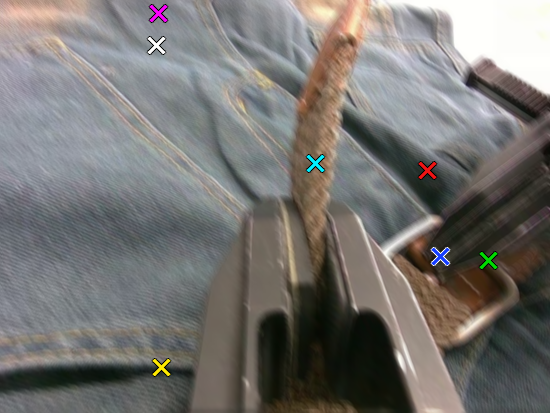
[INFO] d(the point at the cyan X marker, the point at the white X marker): 183 mm.
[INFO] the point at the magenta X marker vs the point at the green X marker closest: The point at the green X marker.
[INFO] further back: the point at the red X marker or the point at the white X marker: The point at the white X marker.
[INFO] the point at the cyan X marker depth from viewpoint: 74 mm.
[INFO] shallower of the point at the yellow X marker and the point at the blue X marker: The point at the yellow X marker.
